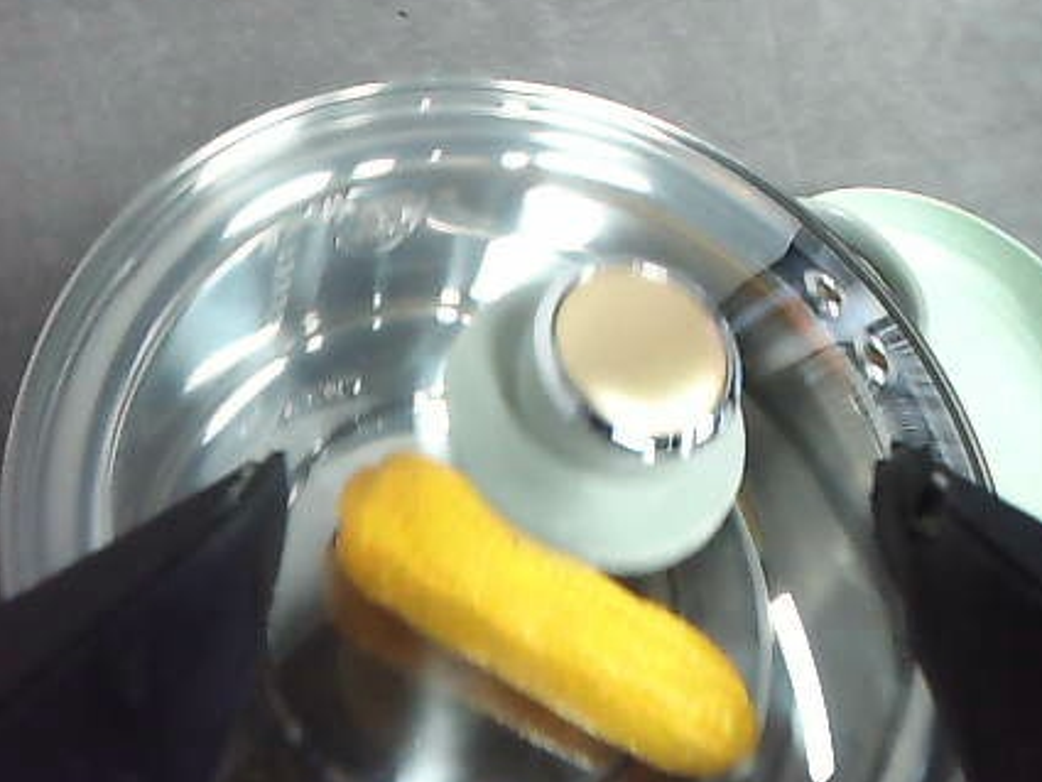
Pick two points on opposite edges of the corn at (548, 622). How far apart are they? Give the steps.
Real size ≈ 12.7 cm
Edges: (346, 491), (749, 753)
Size in pixels = √((749 - 346)² + (753 - 491)²) = 481 px
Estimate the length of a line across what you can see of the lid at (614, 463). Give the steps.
Real size ≈ 24.6 cm
Edges: (6, 463), (979, 463)
Size in pixels = 979 - 6 = 973 px
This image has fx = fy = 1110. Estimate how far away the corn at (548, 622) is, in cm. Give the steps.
Distance from the camera = focal length × real size / size in pixels = 1110 × 12.7 / 481 = 29.3 cm
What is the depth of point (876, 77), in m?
0.645
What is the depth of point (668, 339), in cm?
23.2
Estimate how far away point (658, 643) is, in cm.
29.3
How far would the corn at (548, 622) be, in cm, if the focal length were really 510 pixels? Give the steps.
Distance from the camera = focal length × real size / size in pixels = 510 × 12.7 / 481 = 13.5 cm
